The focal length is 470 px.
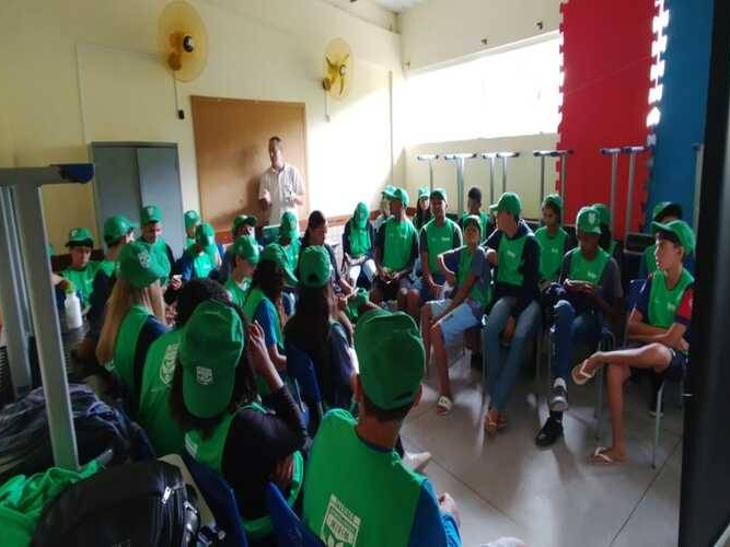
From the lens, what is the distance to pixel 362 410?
1.02 m

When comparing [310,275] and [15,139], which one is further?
[15,139]

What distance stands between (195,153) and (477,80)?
3770mm

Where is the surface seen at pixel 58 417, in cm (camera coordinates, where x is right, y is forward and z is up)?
(-64, 102, -30)

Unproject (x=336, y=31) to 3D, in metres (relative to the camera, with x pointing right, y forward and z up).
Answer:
(-0.37, 6.32, 3.23)

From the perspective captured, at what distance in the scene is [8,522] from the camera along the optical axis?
85 cm

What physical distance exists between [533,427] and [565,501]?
0.62 metres

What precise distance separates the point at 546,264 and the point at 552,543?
2.03m

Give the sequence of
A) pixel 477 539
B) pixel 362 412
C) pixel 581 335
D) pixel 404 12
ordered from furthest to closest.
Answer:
pixel 404 12, pixel 581 335, pixel 477 539, pixel 362 412

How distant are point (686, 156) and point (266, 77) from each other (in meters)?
4.60

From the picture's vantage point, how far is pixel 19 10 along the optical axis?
167 inches

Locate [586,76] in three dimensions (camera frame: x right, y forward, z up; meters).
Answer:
(2.24, 4.64, 2.00)

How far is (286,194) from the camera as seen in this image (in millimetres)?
5842

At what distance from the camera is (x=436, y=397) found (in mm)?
3065

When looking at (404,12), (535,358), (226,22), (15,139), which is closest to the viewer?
(535,358)

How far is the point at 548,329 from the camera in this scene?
3228 millimetres

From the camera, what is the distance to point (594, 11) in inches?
176

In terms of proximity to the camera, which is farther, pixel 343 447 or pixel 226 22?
pixel 226 22

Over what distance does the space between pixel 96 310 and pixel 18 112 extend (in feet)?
9.34

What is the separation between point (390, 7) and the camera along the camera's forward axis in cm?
683

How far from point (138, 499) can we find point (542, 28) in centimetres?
583

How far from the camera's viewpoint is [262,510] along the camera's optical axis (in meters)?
1.25

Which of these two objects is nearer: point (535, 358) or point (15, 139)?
point (535, 358)
